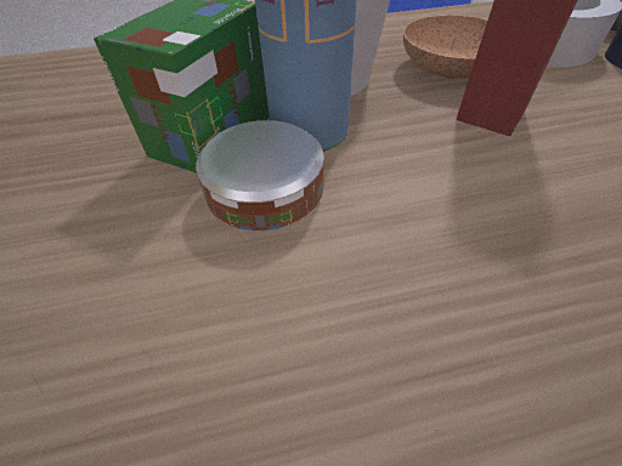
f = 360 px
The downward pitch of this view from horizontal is 49°.
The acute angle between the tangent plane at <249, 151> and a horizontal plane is 0°.
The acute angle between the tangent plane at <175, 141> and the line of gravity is 0°.
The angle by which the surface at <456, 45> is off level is 33°.
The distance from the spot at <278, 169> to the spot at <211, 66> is 8.5 cm.
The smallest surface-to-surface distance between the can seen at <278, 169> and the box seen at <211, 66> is 0.5 cm.
